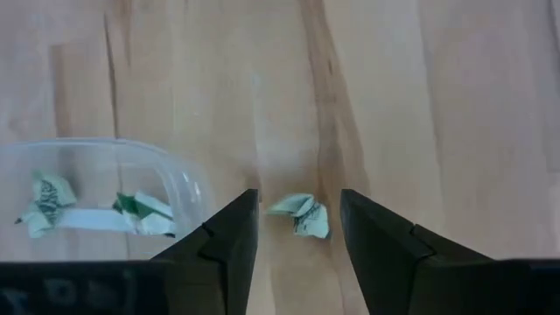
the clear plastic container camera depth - 6.9 inches
